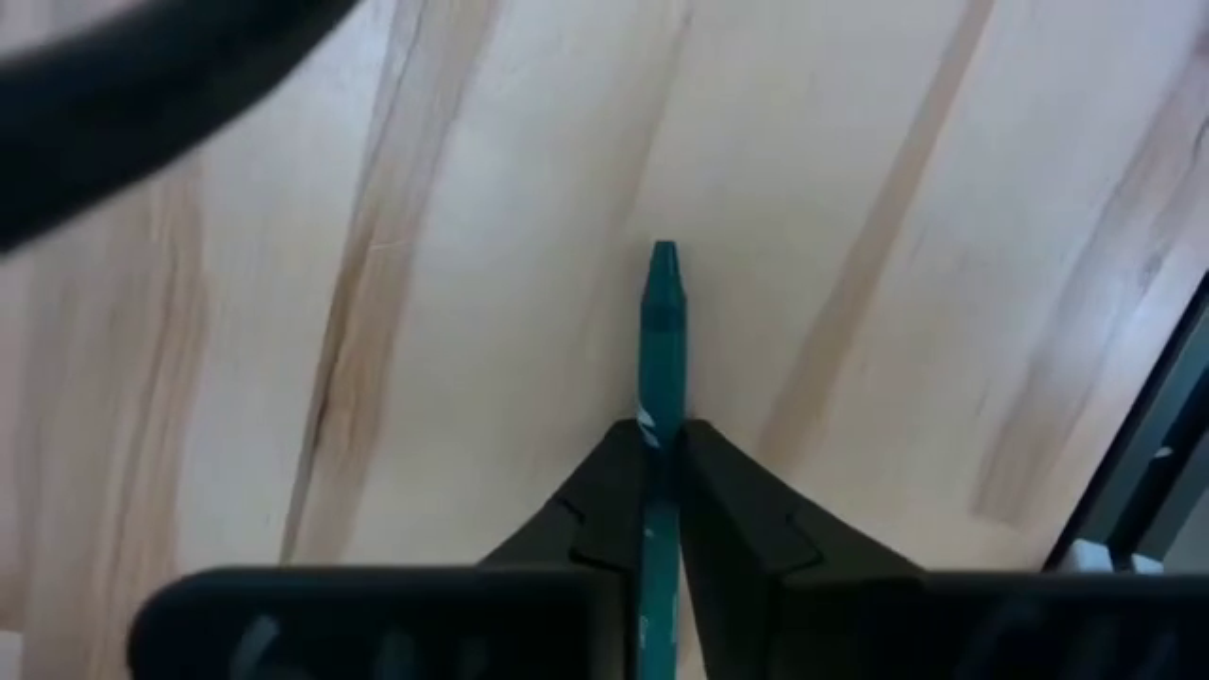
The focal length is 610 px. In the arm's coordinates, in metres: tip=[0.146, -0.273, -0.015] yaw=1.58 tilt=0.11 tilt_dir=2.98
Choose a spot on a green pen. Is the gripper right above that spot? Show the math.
Green pen: pixel (665, 312)
Where the gripper would land: (665, 452)
Gap right in the image ≈ -0.001 m
Gap up in the image ≈ 0.027 m
Image right, in the arm's axes = (cos(yaw), sin(yaw)) = (cos(1.58), sin(1.58)) = (-0.009, 1.000)
Image up, in the arm's axes = (-sin(yaw), cos(yaw)) = (-1.000, -0.009)
Move = gap right · image right + gap up · image up = -0.001 · (-0.009, 1.000) + 0.027 · (-1.000, -0.009) = (-0.027, -0.001) m
Target = tip + move = (0.146, -0.273) + (-0.027, -0.001) = (0.119, -0.274) m
Distance to move = √((-0.027)² + (-0.001)²) = 0.027 m
Lined up (within 0.02 m)? 0.027 ≥ 0.02, so no
